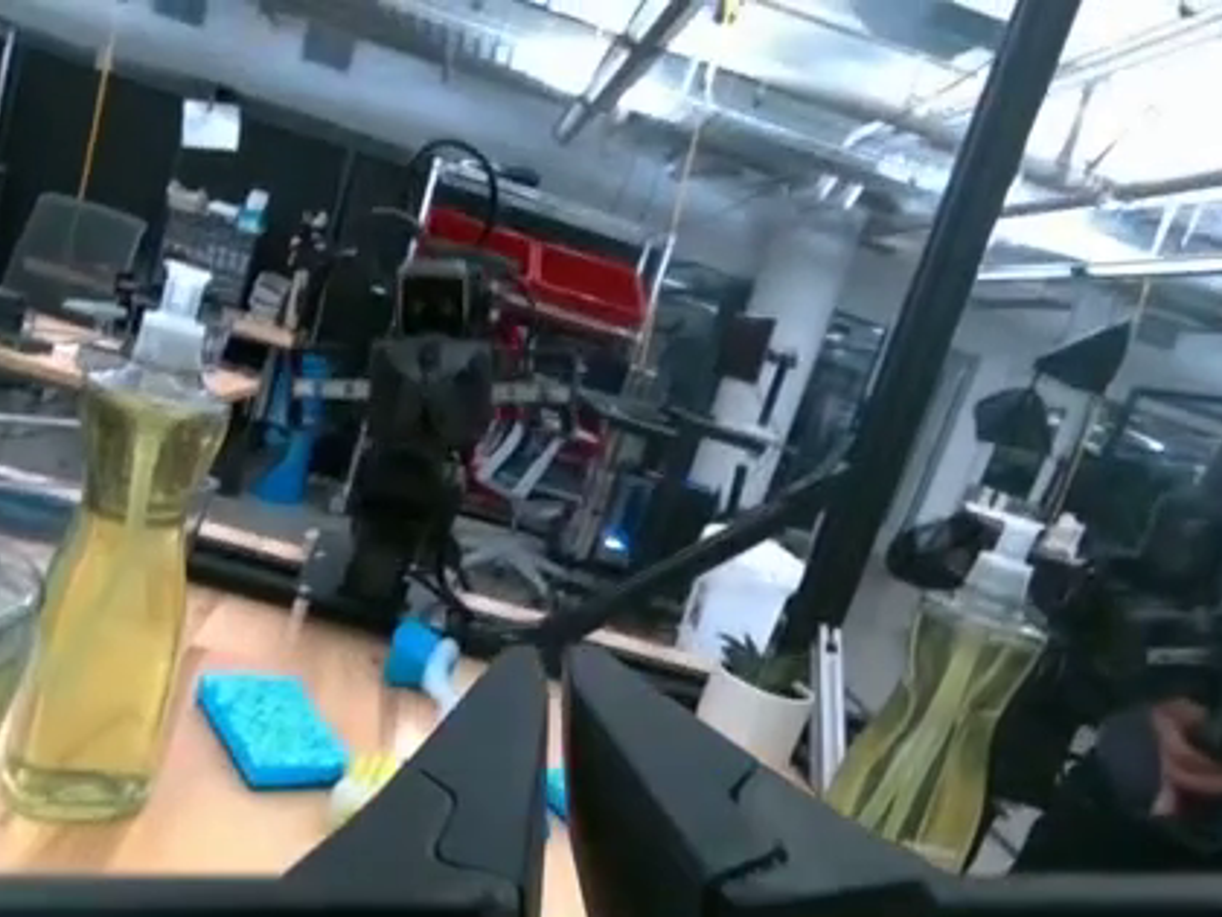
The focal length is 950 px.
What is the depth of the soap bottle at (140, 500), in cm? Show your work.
Actual size ≈ 24.7 cm
Edge pixels: (72, 819), (191, 267)
Size in the image = √((191 - 72)² + (819 - 267)²) = 565 px
Depth = focal length · actual size / size in the image = 950 · 24.7 / 565 = 41.5 cm
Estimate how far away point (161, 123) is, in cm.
465.2
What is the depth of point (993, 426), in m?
5.266
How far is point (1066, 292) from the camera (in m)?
5.202
